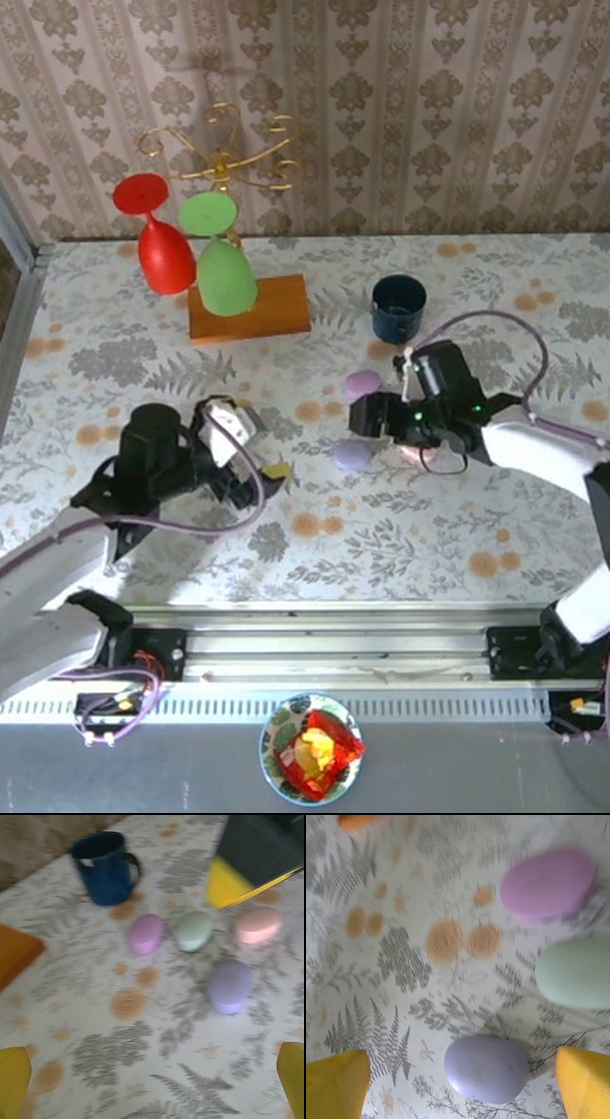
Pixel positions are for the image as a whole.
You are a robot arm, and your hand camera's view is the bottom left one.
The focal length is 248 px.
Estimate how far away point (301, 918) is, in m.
0.323
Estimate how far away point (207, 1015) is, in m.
0.256
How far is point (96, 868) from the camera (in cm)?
34.9
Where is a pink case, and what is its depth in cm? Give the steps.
Pixel: (259, 924)
Endpoints: (235, 933), (281, 917)
Apparent size = √((281 - 235)² + (933 - 917)²) = 49 px
Actual size ≈ 5.7 cm
Depth = focal length · actual size / apparent size = 248 · 5.7 / 49 = 28.8 cm
